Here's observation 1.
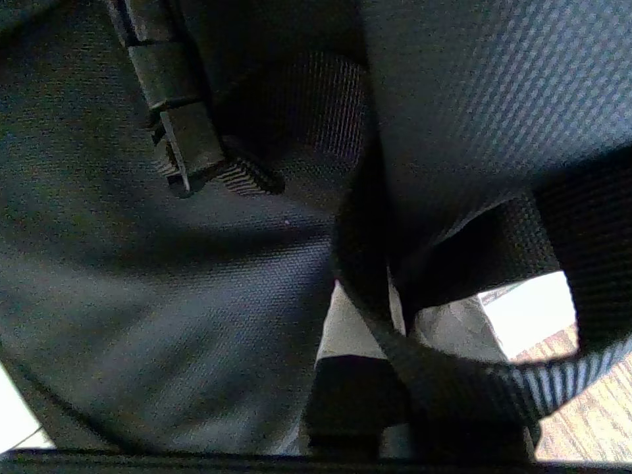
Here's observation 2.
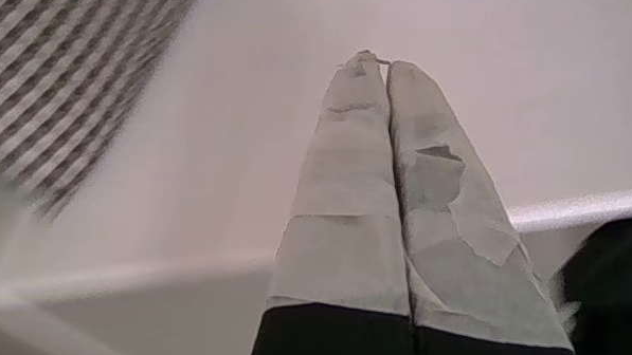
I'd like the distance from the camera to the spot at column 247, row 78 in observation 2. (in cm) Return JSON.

{"value_cm": 59.6}

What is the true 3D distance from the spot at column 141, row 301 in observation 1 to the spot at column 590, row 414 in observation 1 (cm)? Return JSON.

{"value_cm": 26.6}

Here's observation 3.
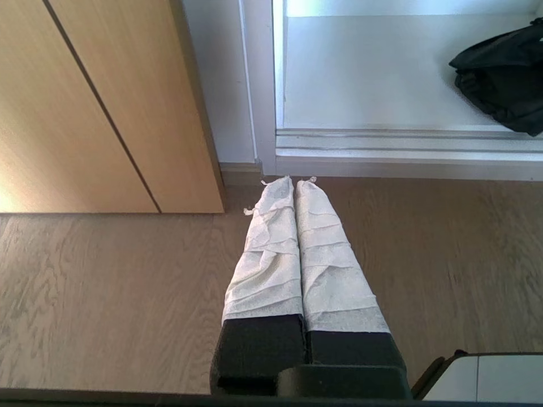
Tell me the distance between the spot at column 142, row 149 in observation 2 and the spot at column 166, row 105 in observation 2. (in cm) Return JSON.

{"value_cm": 4.9}

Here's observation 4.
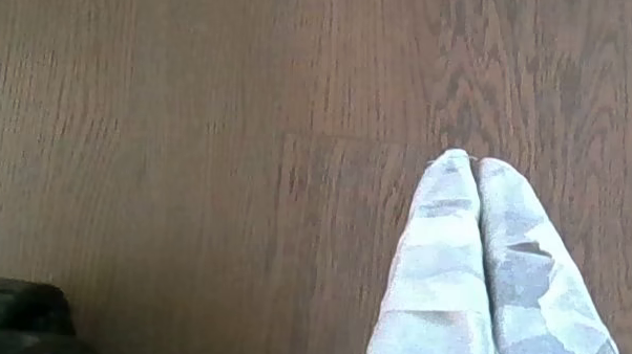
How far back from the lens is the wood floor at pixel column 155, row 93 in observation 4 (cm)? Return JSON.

{"value_cm": 60.9}

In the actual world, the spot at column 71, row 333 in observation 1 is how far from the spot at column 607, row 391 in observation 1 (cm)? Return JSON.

{"value_cm": 30.4}

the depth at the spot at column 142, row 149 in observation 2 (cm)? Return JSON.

{"value_cm": 62.4}

